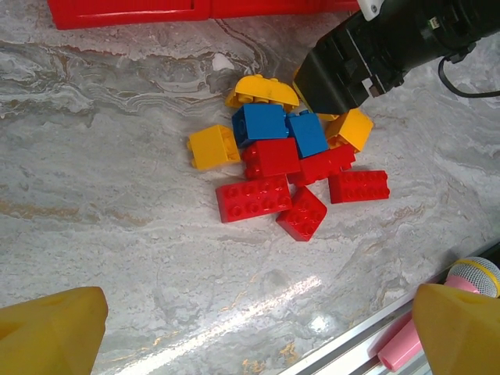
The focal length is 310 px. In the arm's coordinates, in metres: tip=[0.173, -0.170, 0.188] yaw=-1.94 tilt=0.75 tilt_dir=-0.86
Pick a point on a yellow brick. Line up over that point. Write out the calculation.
Yellow brick: at (212, 144)
Where the gripper would land: (172, 269)
Gap right in the picture ≈ 0.023 m
Gap up in the picture ≈ 0.101 m
Picture right, in the arm's axes = (cos(yaw), sin(yaw)) = (cos(-1.94), sin(-1.94)) = (-0.361, -0.933)
Picture up, in the arm's axes = (-sin(yaw), cos(yaw)) = (0.933, -0.361)
Move = gap right × picture right + gap up × picture up = 0.023 × (-0.361, -0.933) + 0.101 × (0.933, -0.361) = (0.086, -0.058) m
Target = tip + move = (0.173, -0.170) + (0.086, -0.058) = (0.259, -0.228) m
Distance to move = √(0.086² + (-0.058)²) = 0.104 m
Lined up already (within 0.02 m)? 0.104 ≥ 0.02, so no
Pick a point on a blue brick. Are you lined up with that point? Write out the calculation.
Blue brick: at (258, 121)
Where the gripper would land: (172, 269)
Gap right in the picture ≈ 0.061 m
Gap up in the picture ≈ 0.125 m
Picture right, in the arm's axes = (cos(yaw), sin(yaw)) = (cos(-1.94), sin(-1.94)) = (-0.361, -0.933)
Picture up, in the arm's axes = (-sin(yaw), cos(yaw)) = (0.933, -0.361)
Move = gap right × picture right + gap up × picture up = 0.061 × (-0.361, -0.933) + 0.125 × (0.933, -0.361) = (0.095, -0.102) m
Target = tip + move = (0.173, -0.170) + (0.095, -0.102) = (0.268, -0.272) m
Distance to move = √(0.095² + (-0.102)²) = 0.139 m
Lined up (within 0.02 m)? 0.139 ≥ 0.02, so no
